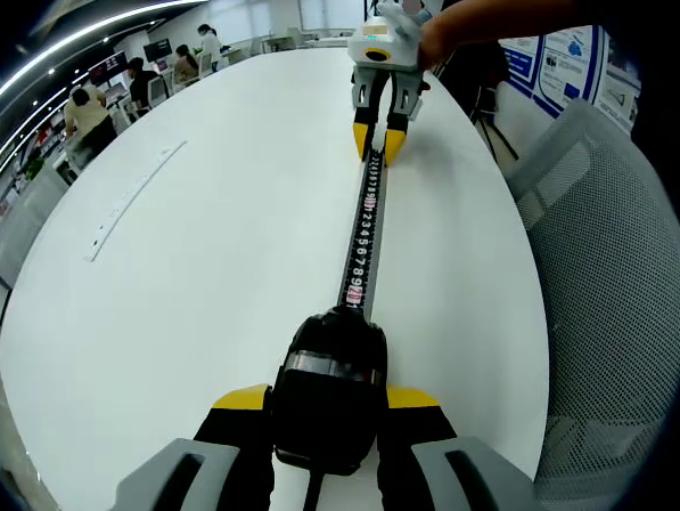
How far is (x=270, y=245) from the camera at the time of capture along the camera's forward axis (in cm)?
22.5

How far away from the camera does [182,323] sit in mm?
180

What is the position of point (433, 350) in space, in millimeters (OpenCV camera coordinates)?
(72, 72, 166)

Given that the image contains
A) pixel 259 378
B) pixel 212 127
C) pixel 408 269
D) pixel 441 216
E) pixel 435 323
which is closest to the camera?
pixel 259 378

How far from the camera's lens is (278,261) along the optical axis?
21.5 centimetres

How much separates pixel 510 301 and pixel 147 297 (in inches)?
14.44

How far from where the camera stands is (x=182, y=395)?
0.471ft

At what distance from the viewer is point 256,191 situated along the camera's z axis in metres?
0.274

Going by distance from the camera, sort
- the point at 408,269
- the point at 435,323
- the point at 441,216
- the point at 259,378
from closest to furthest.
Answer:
the point at 259,378, the point at 435,323, the point at 408,269, the point at 441,216

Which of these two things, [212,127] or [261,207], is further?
[212,127]

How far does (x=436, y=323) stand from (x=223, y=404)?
162 mm

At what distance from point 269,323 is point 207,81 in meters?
1.262

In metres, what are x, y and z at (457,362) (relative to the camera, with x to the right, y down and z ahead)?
(0.092, 0.081, 0.159)

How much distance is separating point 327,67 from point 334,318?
930mm

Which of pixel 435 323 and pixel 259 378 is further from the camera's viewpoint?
pixel 435 323

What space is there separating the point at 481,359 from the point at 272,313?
0.575ft

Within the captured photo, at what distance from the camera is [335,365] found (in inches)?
3.31

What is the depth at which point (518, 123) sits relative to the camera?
5.176 ft

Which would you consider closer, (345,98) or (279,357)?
(279,357)

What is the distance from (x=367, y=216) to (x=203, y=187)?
0.752ft

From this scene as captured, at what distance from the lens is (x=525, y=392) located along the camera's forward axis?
0.446 feet

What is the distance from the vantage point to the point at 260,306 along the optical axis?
0.624ft

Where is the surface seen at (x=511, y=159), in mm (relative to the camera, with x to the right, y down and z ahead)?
(1631, -944, 1746)
